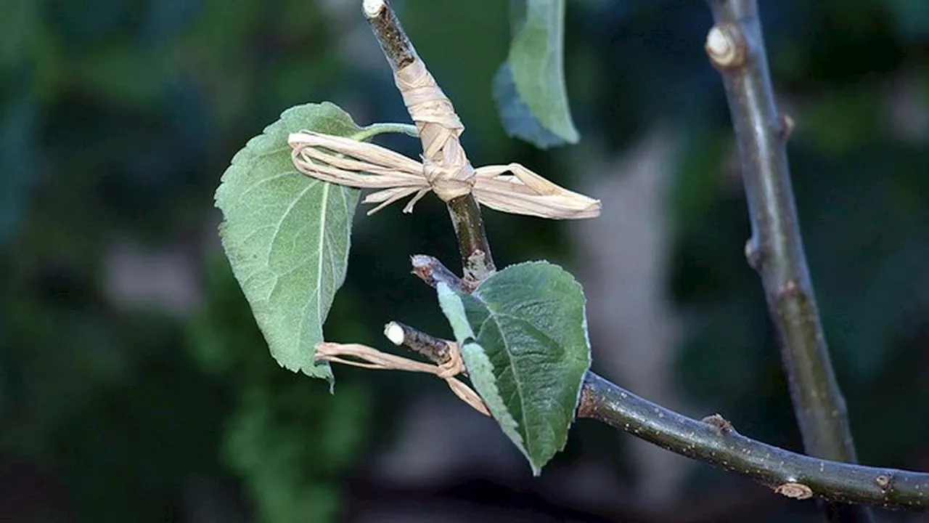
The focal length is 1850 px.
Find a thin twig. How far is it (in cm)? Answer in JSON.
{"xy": [419, 343], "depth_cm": 45.4}
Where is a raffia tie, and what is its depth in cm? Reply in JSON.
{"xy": [433, 165], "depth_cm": 47.2}
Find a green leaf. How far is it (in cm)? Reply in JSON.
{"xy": [289, 237], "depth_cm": 49.6}
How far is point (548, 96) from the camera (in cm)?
62.6
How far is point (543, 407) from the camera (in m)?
0.444
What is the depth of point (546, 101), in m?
0.625
